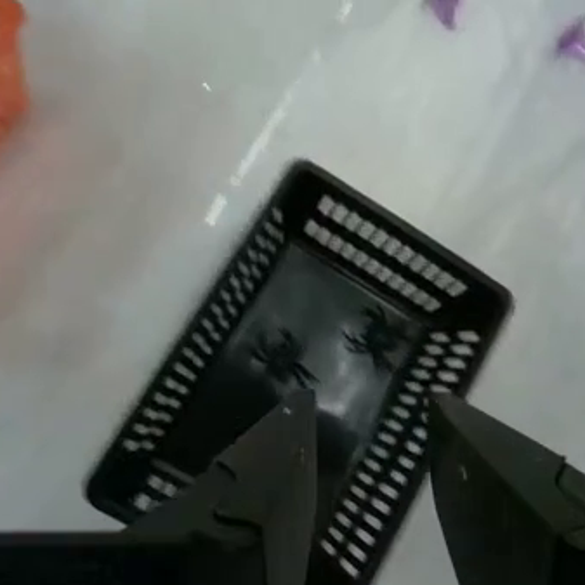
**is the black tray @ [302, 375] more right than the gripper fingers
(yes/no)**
No

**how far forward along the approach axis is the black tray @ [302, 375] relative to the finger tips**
5.8 inches

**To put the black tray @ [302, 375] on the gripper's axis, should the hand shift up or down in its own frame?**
Down

